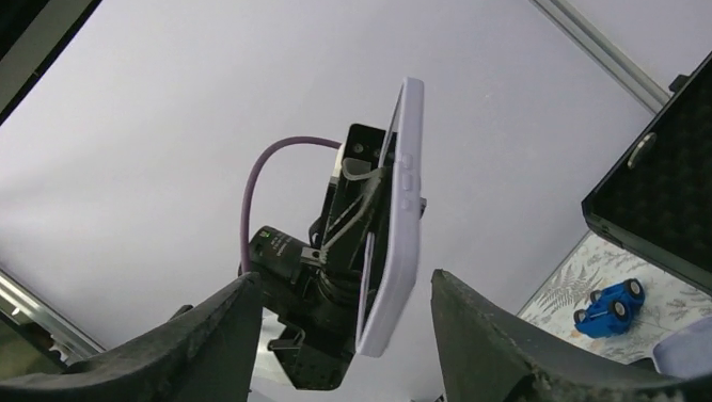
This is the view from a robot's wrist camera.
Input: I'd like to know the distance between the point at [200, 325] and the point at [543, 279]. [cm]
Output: ~89.3 cm
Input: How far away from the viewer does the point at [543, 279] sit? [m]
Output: ~0.886 m
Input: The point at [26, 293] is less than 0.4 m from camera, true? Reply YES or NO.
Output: NO
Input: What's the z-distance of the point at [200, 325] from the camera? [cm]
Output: ~9.5 cm
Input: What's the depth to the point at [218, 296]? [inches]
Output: ~4.5 in
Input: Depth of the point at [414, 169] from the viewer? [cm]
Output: ~20.8 cm
